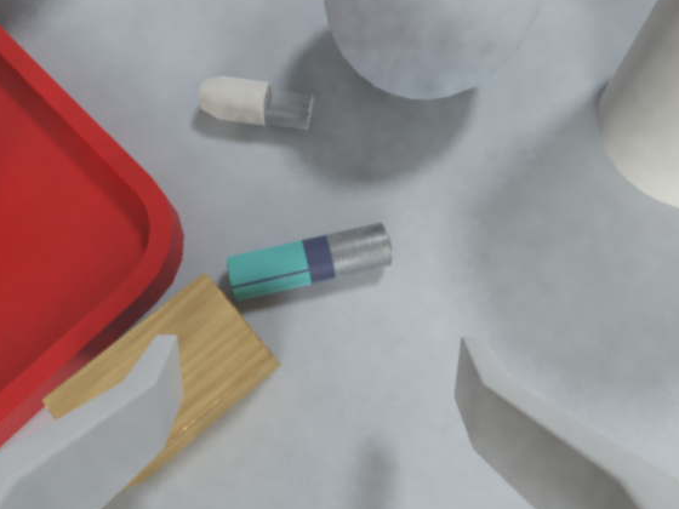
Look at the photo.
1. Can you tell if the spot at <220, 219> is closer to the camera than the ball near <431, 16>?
No
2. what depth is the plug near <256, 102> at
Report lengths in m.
0.176 meters
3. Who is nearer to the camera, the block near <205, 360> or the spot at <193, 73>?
The block near <205, 360>
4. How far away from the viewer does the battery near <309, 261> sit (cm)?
16.0 centimeters
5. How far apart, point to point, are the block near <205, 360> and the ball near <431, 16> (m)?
0.108 meters
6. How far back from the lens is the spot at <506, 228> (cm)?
18.0 centimeters
